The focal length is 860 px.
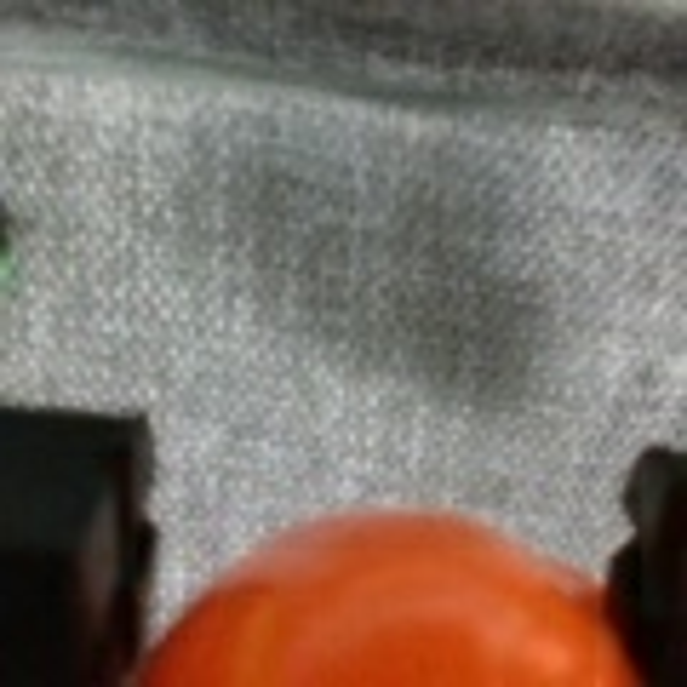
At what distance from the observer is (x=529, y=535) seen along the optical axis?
138 millimetres

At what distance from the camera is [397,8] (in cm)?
9.6

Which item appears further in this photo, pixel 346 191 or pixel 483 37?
pixel 346 191

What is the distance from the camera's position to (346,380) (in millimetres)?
131

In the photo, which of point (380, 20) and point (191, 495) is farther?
point (191, 495)

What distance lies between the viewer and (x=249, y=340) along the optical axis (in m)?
0.129

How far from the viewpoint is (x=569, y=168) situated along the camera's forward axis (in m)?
0.123

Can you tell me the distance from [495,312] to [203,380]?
1.76 inches

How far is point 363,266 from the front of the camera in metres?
0.126

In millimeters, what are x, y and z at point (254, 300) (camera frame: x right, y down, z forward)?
(-17, -10, 127)

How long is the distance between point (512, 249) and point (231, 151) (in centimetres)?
4.2

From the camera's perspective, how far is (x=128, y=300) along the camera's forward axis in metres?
0.126

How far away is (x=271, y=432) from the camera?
0.133m

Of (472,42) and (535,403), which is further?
(535,403)

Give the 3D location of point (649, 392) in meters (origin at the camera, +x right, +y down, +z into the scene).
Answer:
(0.042, 0.003, 0.132)

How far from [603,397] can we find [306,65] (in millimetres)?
65

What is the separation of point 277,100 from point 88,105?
25mm

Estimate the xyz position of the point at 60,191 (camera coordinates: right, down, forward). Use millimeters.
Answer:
(-43, -25, 121)

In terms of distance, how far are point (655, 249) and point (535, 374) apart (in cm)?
2.5

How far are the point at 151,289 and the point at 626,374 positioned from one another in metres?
0.071

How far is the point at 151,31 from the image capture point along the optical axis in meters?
0.103
